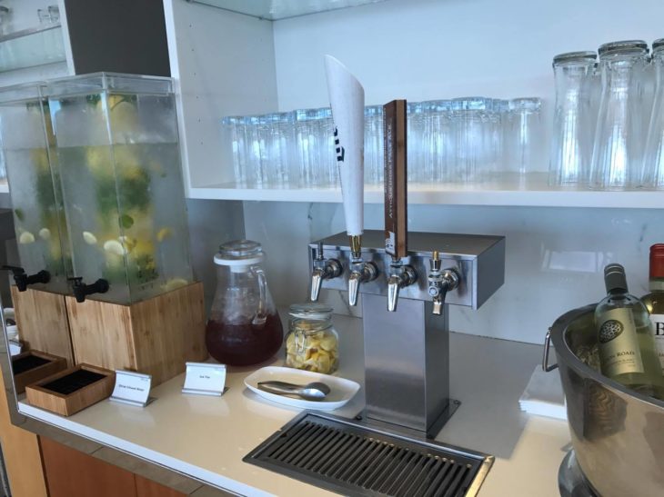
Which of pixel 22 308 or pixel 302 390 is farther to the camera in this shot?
pixel 22 308

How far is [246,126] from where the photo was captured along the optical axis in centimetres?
139

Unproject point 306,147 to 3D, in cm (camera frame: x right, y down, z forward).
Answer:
(-6, -24, 131)

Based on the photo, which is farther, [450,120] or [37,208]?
[37,208]

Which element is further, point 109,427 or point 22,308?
point 22,308

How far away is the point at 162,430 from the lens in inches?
43.2

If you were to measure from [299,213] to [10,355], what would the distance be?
0.86 meters

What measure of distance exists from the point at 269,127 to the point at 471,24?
545mm

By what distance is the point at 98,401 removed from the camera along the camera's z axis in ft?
4.03

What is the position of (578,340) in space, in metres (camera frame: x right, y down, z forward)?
(0.40, 0.15, 0.88)

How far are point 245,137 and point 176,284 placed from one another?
415 mm

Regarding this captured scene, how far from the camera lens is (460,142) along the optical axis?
3.69 ft

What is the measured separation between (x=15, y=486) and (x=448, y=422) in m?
1.13

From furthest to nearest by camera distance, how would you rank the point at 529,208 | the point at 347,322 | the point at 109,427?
the point at 347,322 > the point at 529,208 > the point at 109,427

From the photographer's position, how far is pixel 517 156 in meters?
1.25

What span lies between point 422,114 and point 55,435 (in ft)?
3.41

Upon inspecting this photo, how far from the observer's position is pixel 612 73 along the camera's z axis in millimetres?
919

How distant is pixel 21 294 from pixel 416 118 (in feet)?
3.71

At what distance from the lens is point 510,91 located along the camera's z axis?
1.30m

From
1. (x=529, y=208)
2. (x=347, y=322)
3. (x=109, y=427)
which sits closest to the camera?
(x=109, y=427)

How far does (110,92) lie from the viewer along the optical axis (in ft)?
3.93

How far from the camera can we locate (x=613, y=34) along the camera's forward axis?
3.84ft

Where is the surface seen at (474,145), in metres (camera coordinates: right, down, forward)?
(0.29, -0.21, 1.12)
